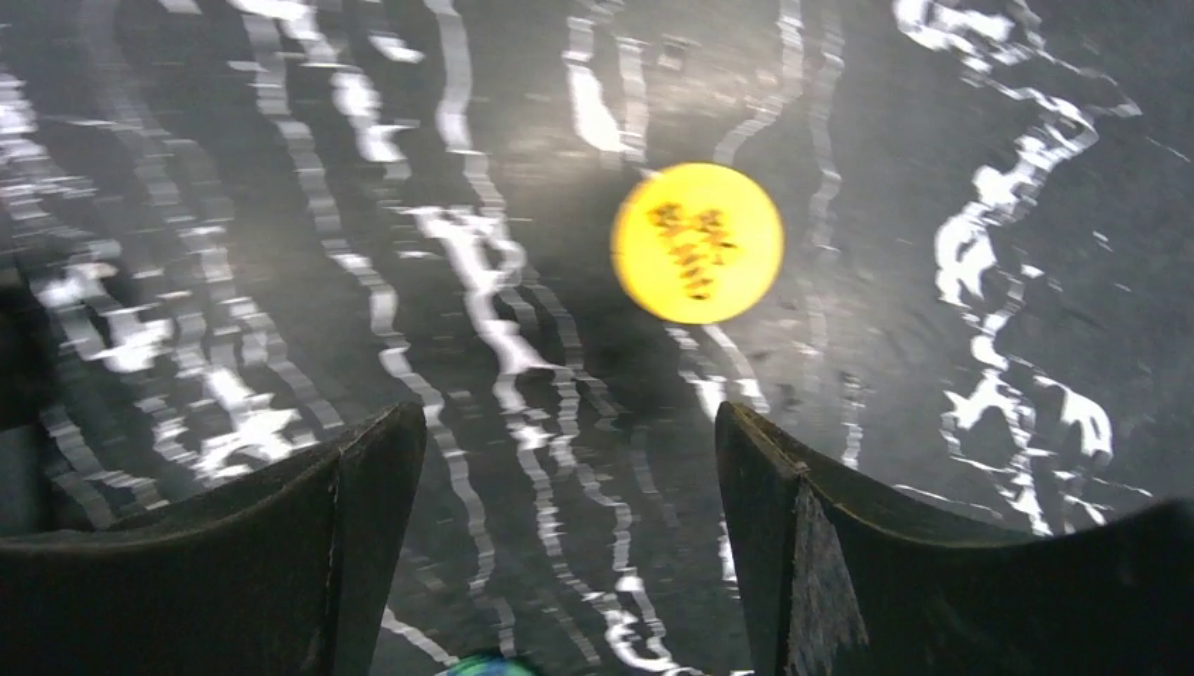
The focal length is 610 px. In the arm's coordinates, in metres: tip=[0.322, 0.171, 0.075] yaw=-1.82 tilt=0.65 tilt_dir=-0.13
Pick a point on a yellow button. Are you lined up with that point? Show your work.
Yellow button: at (699, 228)
Where the gripper would land, going straight down: (587, 356)
Offset right in the picture: about 0.035 m
Offset up in the picture: about 0.043 m
Picture right, in the arm's axes = (cos(yaw), sin(yaw)) = (cos(-1.82), sin(-1.82)) = (-0.247, -0.969)
Picture up, in the arm's axes = (-sin(yaw), cos(yaw)) = (0.969, -0.247)
Move = offset right * picture right + offset up * picture up = 0.035 * (-0.247, -0.969) + 0.043 * (0.969, -0.247) = (0.033, -0.045) m
Goal = tip + move = (0.322, 0.171) + (0.033, -0.045) = (0.355, 0.126) m
Length of the move = sqrt(0.033^2 + (-0.045)^2) = 0.056 m
Lined up (within 0.02 m)? 0.056 >= 0.02, so no
